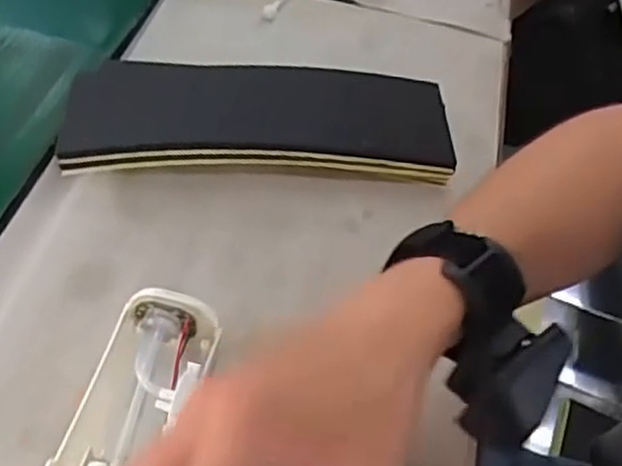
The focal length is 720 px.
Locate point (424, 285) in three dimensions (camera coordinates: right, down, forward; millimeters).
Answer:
(50, 23, 320)

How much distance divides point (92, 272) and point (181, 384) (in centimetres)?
13.1

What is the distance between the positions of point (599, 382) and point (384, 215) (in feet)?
2.980

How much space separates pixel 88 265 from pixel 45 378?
0.088 meters

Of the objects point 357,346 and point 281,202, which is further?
point 281,202

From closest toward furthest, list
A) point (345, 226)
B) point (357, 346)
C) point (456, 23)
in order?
point (357, 346), point (345, 226), point (456, 23)

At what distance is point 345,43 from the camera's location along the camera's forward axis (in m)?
0.701

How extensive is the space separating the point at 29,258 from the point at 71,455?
15.2 cm

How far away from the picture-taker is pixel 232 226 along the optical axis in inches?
20.98

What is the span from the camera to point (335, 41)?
70.1cm

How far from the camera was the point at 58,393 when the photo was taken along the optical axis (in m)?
0.428

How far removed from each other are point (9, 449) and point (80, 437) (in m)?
0.046

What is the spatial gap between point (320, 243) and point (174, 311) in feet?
0.460

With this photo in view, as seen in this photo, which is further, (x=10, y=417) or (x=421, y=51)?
(x=421, y=51)

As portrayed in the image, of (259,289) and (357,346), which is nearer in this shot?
(357,346)

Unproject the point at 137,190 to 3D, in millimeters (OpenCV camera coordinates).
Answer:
(-131, -32, 531)

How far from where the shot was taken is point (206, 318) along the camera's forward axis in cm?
43.2

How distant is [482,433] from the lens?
33.1cm

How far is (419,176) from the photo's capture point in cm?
55.8

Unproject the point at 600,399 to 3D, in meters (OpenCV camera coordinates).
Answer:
(0.503, 0.287, 1.297)

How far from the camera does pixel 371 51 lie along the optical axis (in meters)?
0.708

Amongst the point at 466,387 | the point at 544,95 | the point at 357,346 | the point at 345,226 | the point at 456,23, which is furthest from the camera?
the point at 544,95

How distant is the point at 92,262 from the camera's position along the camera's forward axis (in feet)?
1.621
